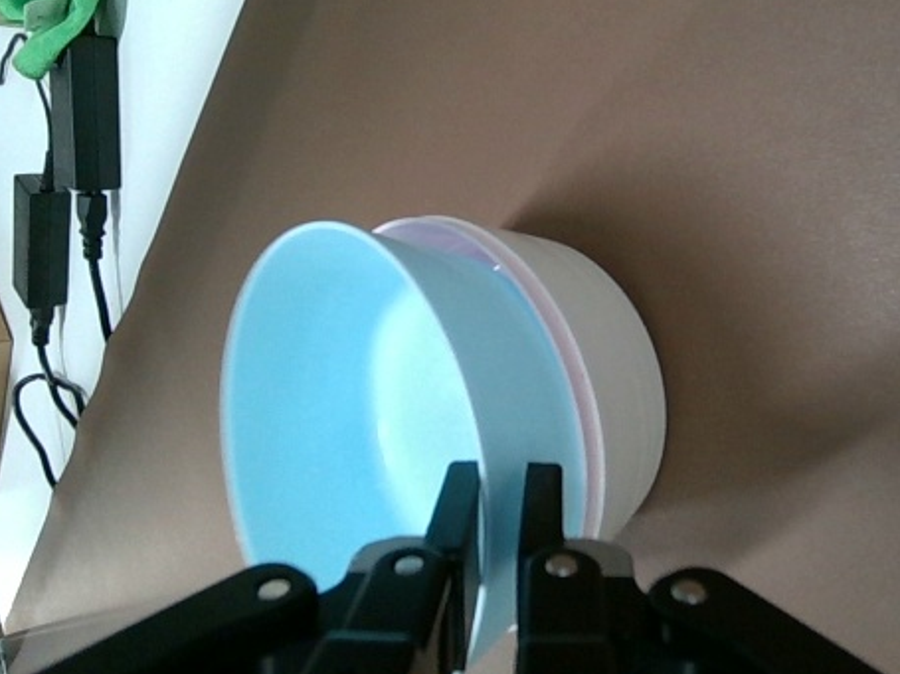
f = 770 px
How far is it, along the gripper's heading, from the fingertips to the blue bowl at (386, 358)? About 8.0 cm, forward only.
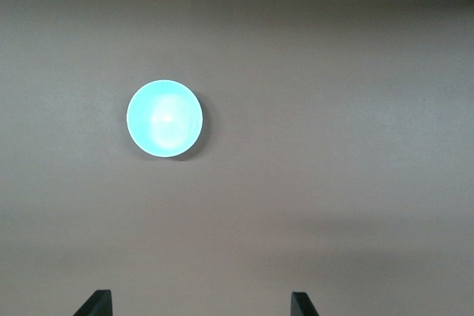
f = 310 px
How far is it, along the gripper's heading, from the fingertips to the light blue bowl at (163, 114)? About 37.0 cm, forward only.
